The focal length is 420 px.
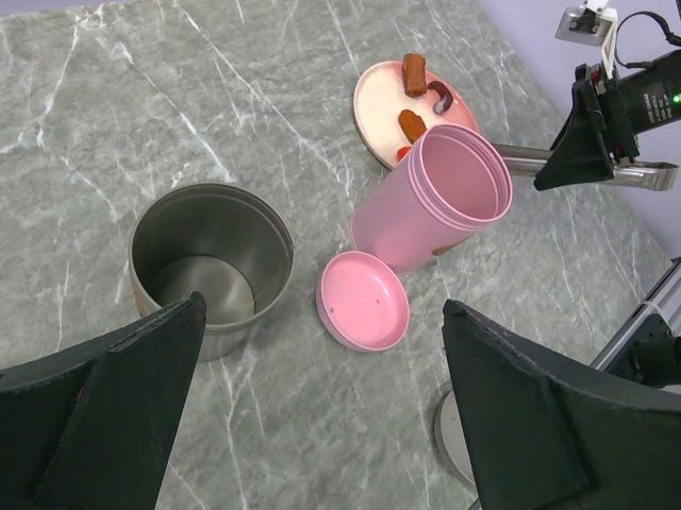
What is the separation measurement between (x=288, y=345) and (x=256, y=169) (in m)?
0.206

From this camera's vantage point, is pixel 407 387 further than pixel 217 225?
Yes

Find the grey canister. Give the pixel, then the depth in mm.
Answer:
(211, 266), 421 mm

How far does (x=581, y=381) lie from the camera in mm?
77

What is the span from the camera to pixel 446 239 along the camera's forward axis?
0.409m

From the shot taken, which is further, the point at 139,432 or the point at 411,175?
the point at 411,175

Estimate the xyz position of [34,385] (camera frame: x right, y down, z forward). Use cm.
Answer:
(-5.3, 2.2, 7.1)

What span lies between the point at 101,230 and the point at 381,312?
0.300m

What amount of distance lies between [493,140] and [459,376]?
0.617 meters

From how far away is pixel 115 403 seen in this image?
0.302 feet

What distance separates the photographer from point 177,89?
1.583ft

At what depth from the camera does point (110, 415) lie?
9.0 centimetres

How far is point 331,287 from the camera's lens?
1.488ft

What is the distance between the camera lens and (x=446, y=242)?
414 millimetres

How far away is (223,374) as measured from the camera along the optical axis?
39.3 centimetres

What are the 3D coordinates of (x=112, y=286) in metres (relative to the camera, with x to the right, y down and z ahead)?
(-0.210, 0.027, 0.384)

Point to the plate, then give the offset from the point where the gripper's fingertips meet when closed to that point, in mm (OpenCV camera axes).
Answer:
(372, 100), offset (53, -239, 435)

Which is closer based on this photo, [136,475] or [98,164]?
[136,475]
